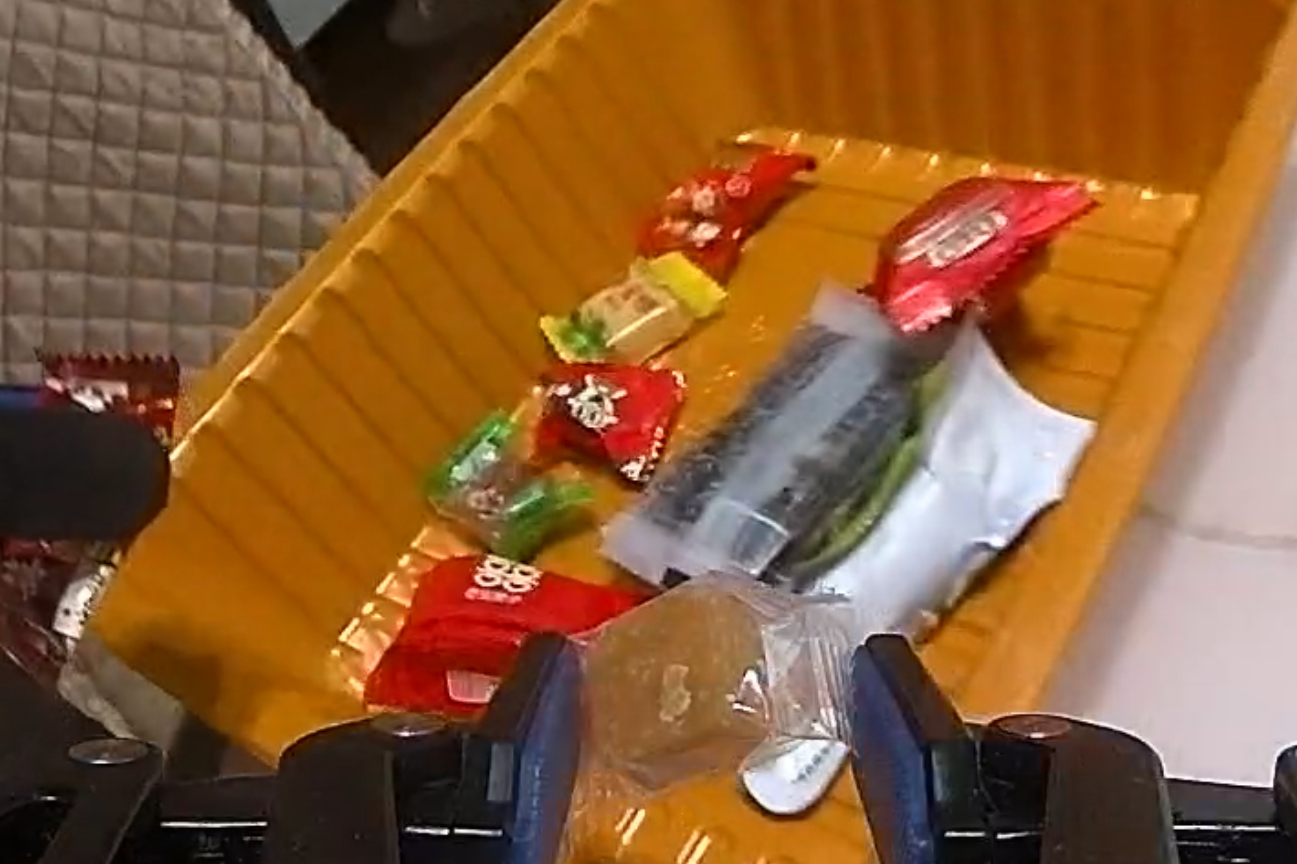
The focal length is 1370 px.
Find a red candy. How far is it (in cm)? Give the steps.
Pixel: (956, 251)
Opposite edges: (884, 311), (1050, 179)
Apparent size = √((1050 - 884)² + (311 - 179)²) = 212 px
Physical size ≈ 4.9 cm
Distance = focal length × physical size / apparent size = 1370 × 4.9 / 212 = 31.7 cm
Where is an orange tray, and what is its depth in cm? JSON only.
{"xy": [916, 52], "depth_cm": 37.7}
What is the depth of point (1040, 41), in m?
0.35
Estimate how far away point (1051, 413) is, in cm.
30.9
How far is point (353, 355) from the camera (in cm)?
33.3
